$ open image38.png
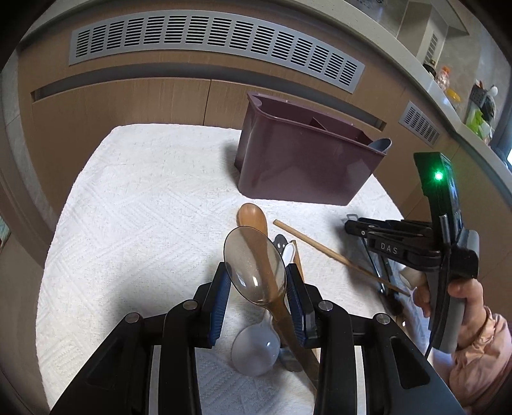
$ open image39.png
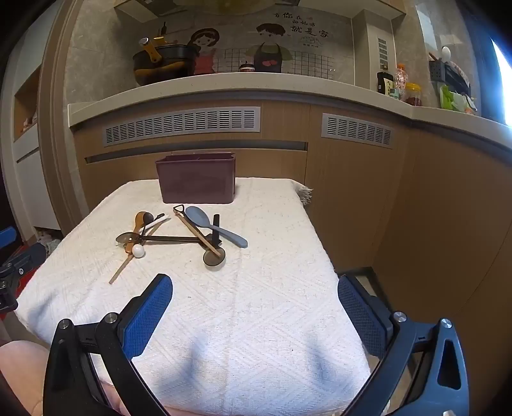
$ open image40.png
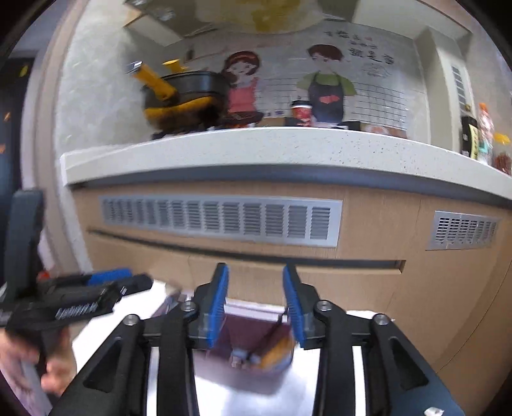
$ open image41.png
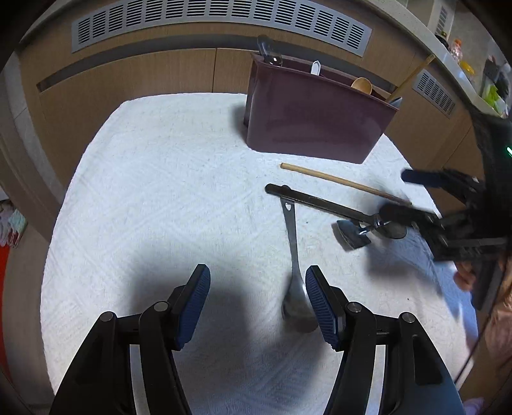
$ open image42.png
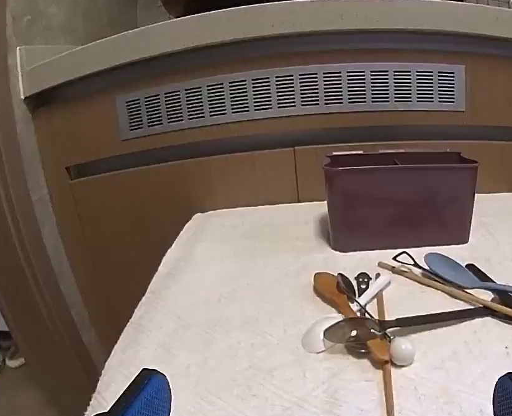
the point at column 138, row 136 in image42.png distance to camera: 25.5 inches
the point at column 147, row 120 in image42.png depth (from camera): 25.0 inches
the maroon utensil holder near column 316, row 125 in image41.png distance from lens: 7.6 inches
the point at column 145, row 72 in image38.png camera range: 9.3 inches
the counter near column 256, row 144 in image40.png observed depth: 10.4 inches
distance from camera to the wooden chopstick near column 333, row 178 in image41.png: 8.5 inches
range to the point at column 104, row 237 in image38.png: 5.7 inches
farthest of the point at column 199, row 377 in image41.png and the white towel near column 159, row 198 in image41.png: the white towel near column 159, row 198 in image41.png
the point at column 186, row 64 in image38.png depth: 9.7 inches
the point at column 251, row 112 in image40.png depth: 31.0 inches
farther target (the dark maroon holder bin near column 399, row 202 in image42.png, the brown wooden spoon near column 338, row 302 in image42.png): the dark maroon holder bin
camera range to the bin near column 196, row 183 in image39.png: 16.6 inches
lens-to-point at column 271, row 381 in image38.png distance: 4.3 inches
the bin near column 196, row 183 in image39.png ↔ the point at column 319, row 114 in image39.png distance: 16.5 inches
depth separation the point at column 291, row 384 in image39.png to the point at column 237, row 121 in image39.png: 16.4 inches
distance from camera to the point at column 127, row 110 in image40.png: 25.6 inches
